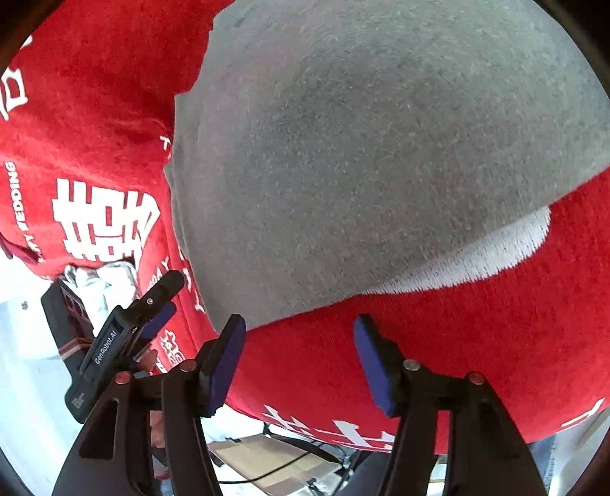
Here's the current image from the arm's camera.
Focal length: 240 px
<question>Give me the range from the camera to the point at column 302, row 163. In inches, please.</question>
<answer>About 4.8 in.</answer>
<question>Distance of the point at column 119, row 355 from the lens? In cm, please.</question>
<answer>About 12.8 cm.</answer>
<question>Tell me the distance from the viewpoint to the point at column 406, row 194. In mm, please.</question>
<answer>About 87 mm.</answer>
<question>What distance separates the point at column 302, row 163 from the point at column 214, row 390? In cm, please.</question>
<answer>About 11.6 cm.</answer>
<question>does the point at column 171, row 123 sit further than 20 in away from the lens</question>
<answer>Nope.</answer>
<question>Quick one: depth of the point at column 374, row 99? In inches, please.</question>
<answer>About 3.4 in.</answer>
